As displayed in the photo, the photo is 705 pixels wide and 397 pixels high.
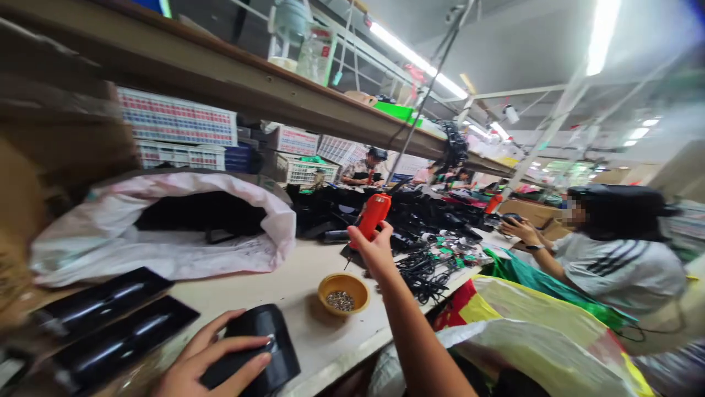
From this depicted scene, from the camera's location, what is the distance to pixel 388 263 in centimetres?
28.5

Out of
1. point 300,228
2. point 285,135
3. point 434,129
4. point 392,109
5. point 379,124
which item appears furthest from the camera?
point 285,135

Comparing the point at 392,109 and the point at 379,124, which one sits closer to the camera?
the point at 379,124

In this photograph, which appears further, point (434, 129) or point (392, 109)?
point (434, 129)

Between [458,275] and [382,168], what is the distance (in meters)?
1.528

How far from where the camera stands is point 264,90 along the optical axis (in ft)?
0.934

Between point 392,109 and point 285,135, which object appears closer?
point 392,109

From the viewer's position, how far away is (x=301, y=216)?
26.28 inches

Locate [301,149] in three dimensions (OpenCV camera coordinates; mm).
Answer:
(-741, -933, 2610)

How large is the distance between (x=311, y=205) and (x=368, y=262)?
1.756 ft

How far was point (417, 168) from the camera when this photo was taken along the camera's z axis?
11.057 feet

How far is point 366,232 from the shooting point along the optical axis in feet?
1.195

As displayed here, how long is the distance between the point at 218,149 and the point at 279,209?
4.777 feet

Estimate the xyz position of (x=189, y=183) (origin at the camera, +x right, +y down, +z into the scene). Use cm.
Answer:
(-31.6, -3.4, 33.9)

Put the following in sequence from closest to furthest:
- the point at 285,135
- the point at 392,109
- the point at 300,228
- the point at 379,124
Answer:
the point at 379,124 → the point at 392,109 → the point at 300,228 → the point at 285,135

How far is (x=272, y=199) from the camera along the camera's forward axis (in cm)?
42.8

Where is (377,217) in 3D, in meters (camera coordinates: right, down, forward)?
(0.054, 0.055, 0.349)

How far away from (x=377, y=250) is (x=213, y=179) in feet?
1.221

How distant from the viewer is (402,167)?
2.996 meters

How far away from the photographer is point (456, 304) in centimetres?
52.1

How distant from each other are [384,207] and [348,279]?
0.291 meters

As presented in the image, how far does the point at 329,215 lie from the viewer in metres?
0.681

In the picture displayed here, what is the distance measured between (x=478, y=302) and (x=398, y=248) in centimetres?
26.9
